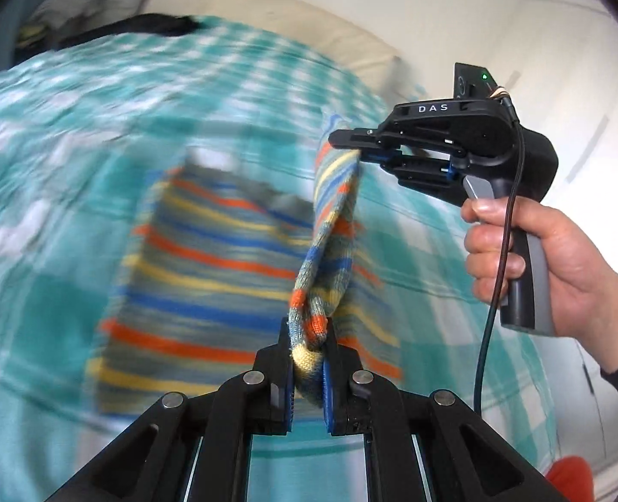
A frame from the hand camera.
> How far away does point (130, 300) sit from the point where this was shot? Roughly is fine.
It's 0.14 metres away.
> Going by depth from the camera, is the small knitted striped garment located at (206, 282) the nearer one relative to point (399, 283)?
yes
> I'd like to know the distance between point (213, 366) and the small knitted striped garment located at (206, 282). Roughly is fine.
Just about 0.06 metres.
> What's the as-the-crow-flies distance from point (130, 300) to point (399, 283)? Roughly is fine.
My estimate is 0.27 metres.
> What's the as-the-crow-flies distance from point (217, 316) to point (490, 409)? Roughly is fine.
The distance is about 0.33 metres.
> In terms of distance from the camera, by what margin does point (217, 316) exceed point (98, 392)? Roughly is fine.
0.07 metres behind.
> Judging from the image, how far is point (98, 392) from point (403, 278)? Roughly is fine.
About 0.32 metres apart.
